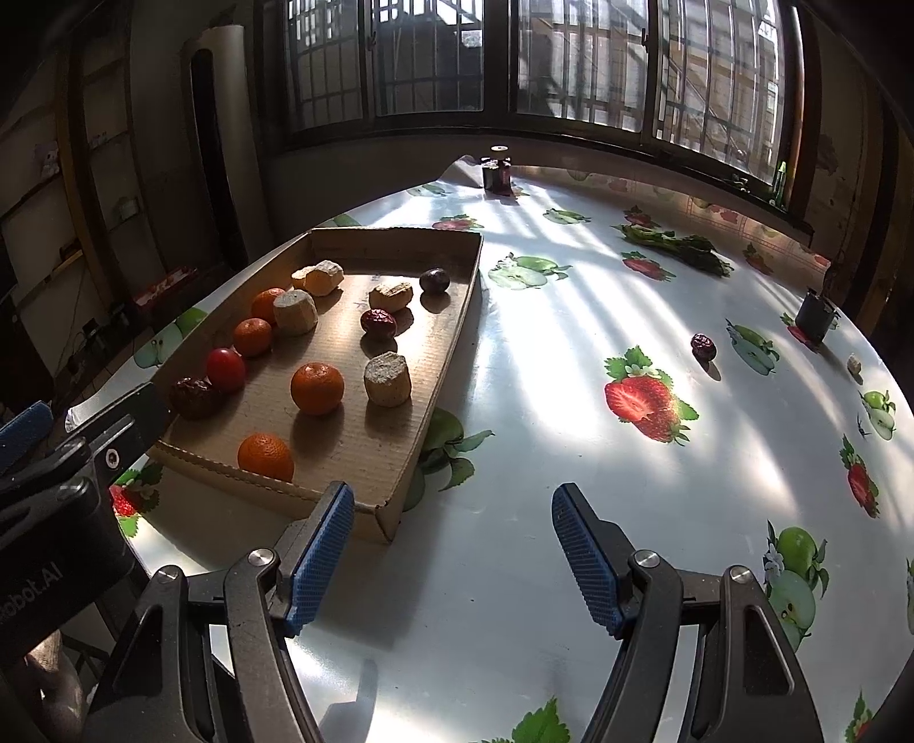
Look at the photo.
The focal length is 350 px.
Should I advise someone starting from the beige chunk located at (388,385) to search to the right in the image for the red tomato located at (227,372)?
No
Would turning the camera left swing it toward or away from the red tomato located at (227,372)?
Toward
